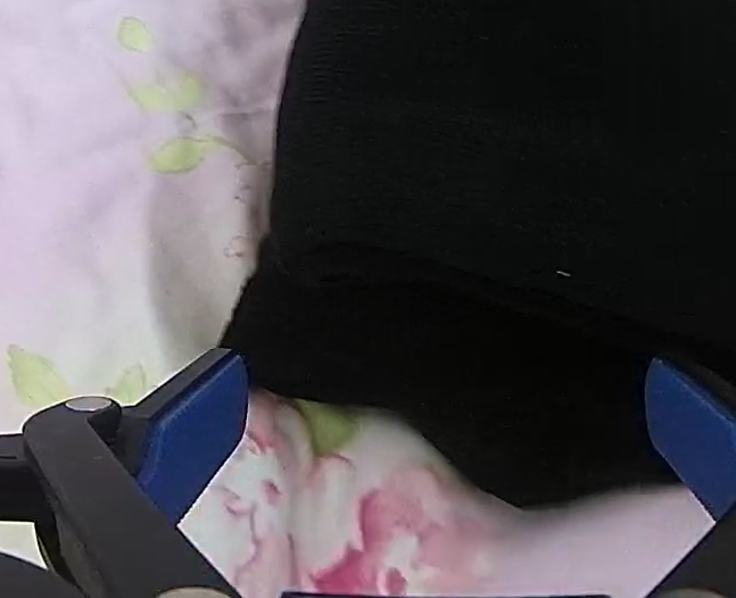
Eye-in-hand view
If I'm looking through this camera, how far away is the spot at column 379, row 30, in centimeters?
About 22.8 centimeters
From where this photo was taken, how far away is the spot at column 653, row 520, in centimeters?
About 24.6 centimeters
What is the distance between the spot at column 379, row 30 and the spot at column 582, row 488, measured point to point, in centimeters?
About 14.7 centimeters
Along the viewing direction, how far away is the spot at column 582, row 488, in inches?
About 9.7 inches
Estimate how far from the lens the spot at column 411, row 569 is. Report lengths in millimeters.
About 233 millimeters
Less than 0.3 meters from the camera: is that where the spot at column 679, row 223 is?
Yes
